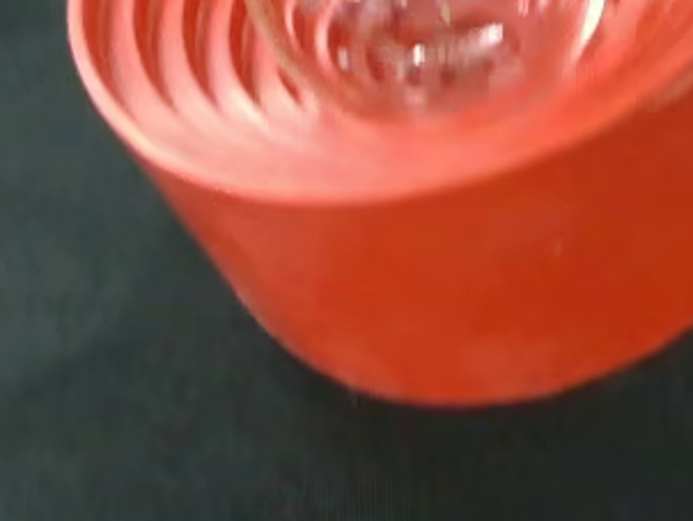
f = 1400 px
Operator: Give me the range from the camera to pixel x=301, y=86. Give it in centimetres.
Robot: ~18.6 centimeters.
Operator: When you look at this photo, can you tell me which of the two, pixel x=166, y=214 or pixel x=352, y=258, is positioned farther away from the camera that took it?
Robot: Pixel x=166, y=214.
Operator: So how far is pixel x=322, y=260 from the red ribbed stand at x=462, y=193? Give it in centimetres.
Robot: ~2.2 centimeters.
